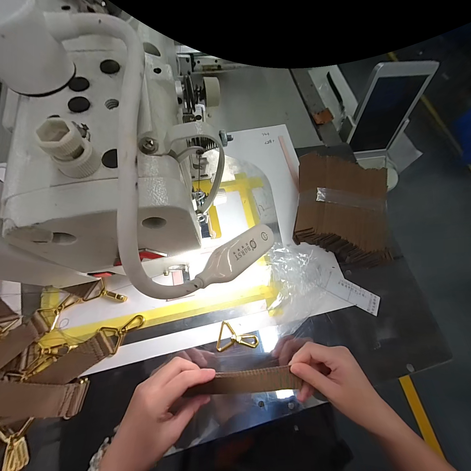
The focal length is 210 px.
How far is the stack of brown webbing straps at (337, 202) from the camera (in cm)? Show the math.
Opposite edges: (340, 158), (341, 262)
Actual size ≈ 18.9 cm
Apparent size = √((341 − 340)² + (262 − 158)²) = 104 px
Depth = focal length × actual size / apparent size = 210 × 18.9 / 104 = 38.2 cm
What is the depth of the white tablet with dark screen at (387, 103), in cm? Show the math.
Opposite edges: (411, 61), (357, 158)
Actual size ≈ 27.4 cm
Apparent size = √((411 − 357)² + (158 − 61)²) = 111 px
Depth = focal length × actual size / apparent size = 210 × 27.4 / 111 = 51.8 cm
